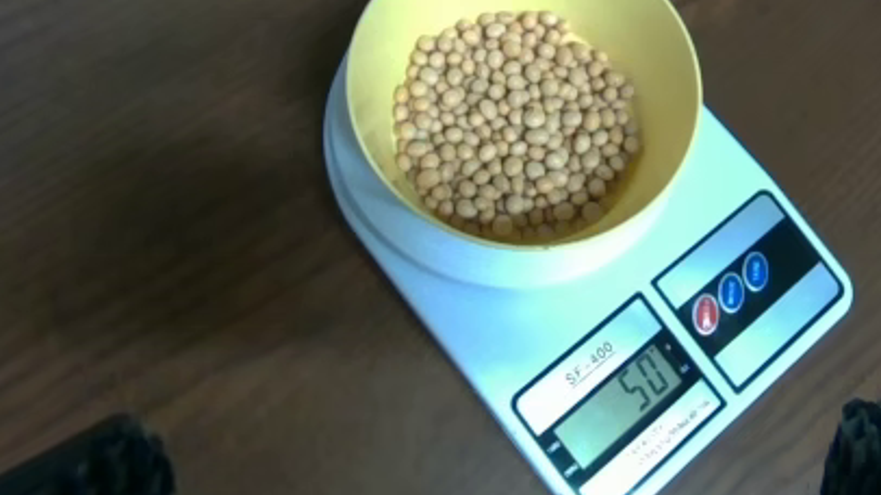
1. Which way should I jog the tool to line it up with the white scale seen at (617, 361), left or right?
The white scale seen at (617, 361) is positioned to the gripper's right.
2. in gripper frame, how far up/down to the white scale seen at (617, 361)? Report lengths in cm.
The TCP, moving up or down in the gripper frame to center on the white scale seen at (617, 361), needs to go 10.0 centimetres down.
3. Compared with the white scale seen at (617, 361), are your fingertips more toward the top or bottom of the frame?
The fingertips are closer to the bottom edge than the white scale seen at (617, 361).
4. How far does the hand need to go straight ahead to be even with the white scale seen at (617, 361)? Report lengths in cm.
Depth-wise, along the approach, the white scale seen at (617, 361) lies in front of the fingers by 14.6 centimetres.
